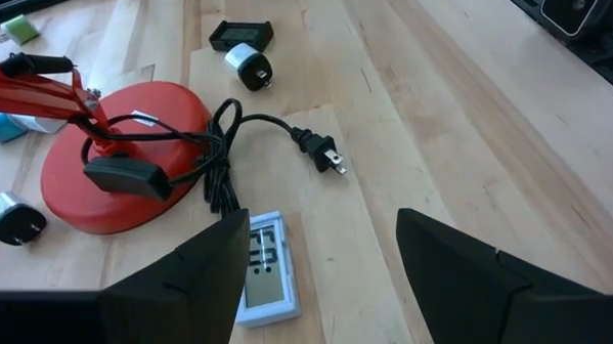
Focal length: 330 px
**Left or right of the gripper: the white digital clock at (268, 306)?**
left

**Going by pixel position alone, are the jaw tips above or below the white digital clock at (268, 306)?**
above

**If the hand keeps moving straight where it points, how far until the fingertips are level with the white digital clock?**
1.8 in

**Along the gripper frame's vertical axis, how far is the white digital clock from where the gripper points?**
down: 3.1 in

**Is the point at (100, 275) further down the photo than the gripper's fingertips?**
yes

